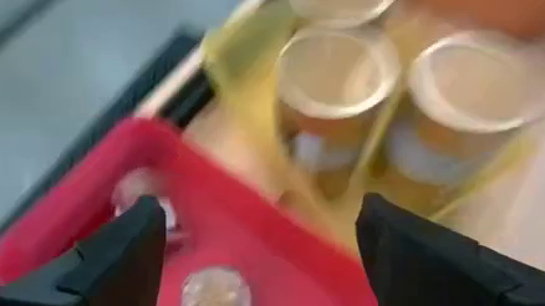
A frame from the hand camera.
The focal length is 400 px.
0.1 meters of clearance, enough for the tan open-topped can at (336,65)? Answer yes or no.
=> yes
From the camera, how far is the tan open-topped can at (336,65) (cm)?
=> 20.9 centimeters
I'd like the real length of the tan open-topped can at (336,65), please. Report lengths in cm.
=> 7.9 centimeters
